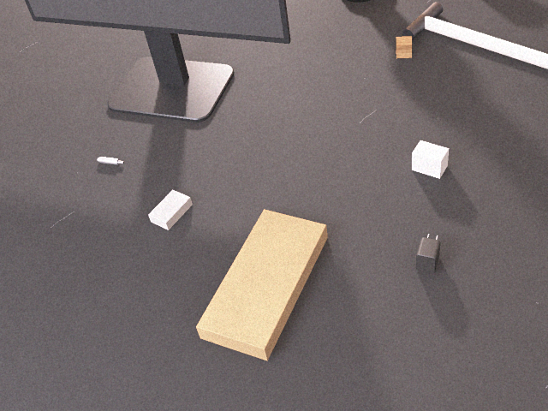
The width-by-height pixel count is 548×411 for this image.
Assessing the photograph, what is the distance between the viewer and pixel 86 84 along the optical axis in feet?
4.744

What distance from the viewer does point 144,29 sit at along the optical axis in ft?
4.256

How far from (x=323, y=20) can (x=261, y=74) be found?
0.211m

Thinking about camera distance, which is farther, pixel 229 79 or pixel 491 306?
pixel 229 79

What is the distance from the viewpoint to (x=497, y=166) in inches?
45.26

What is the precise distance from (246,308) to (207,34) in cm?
53.2

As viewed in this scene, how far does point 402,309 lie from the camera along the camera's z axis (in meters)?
0.989

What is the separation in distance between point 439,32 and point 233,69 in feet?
1.367

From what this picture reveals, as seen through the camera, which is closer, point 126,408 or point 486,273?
point 126,408

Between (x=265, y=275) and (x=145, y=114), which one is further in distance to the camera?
(x=145, y=114)

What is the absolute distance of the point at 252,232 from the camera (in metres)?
1.078

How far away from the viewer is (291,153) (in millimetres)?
1231

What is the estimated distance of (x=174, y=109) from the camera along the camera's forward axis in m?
1.339

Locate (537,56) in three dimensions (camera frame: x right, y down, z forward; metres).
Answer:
(0.482, -0.272, 1.289)

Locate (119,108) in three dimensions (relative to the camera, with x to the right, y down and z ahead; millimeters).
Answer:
(-299, -188, 1362)

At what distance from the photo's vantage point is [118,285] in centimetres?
108.1

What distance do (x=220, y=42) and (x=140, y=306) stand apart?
665 millimetres
